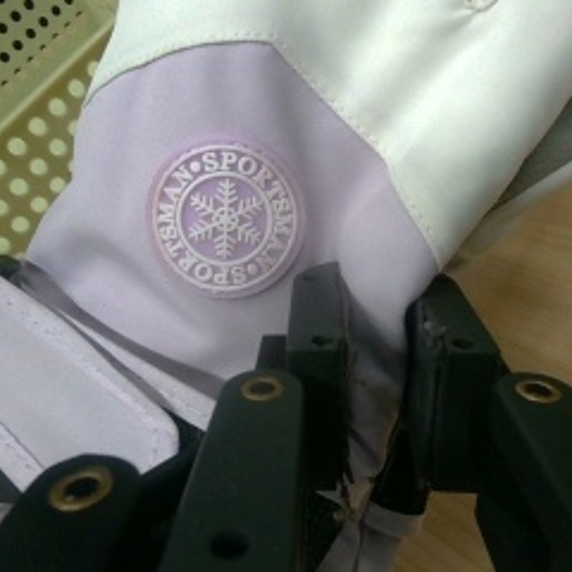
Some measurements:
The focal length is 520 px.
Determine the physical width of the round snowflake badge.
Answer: Around 1.0 in
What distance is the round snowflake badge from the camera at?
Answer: Around 3.6 in
